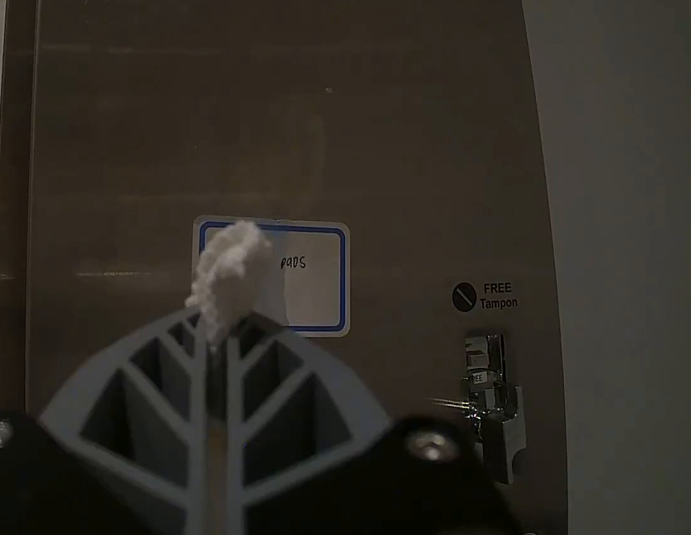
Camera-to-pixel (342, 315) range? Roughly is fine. 334 millimeters
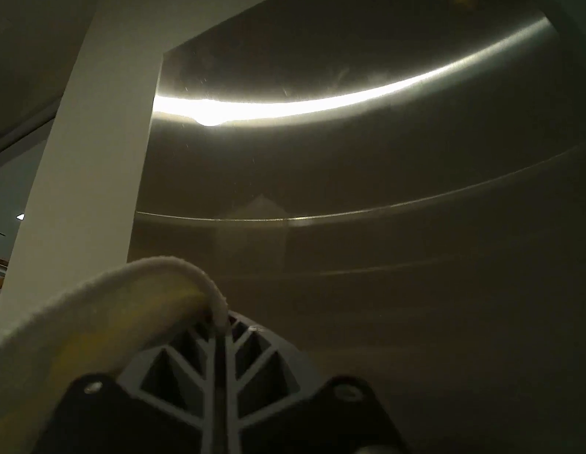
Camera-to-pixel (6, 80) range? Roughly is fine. 1128 millimeters
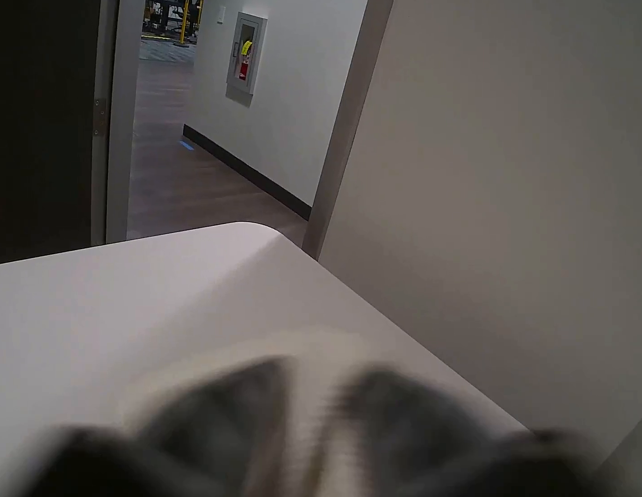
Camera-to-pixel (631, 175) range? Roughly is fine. 360 millimeters
